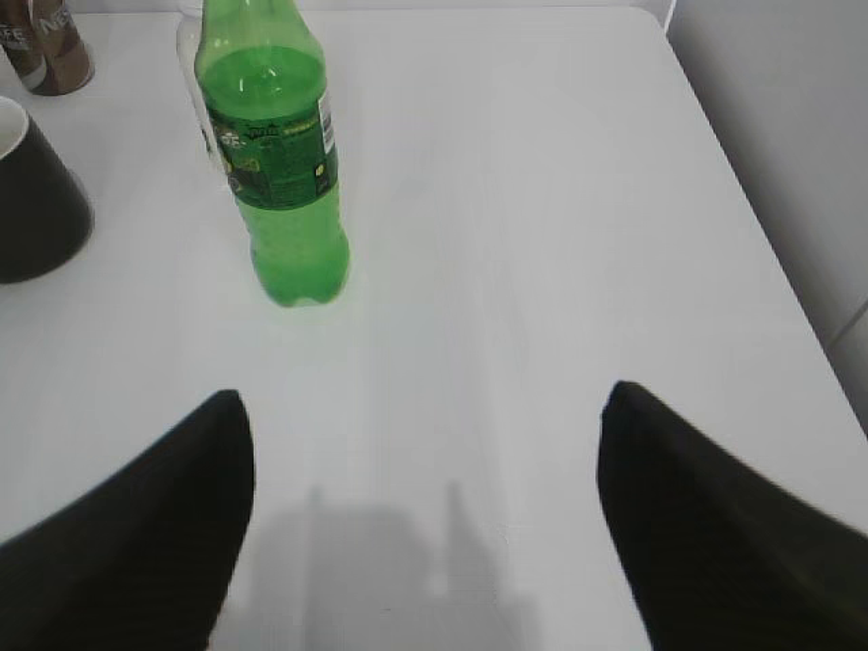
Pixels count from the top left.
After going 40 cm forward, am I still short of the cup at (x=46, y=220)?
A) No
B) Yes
A)

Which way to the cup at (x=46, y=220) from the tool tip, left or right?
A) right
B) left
B)

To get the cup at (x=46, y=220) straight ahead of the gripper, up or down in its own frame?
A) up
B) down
B)

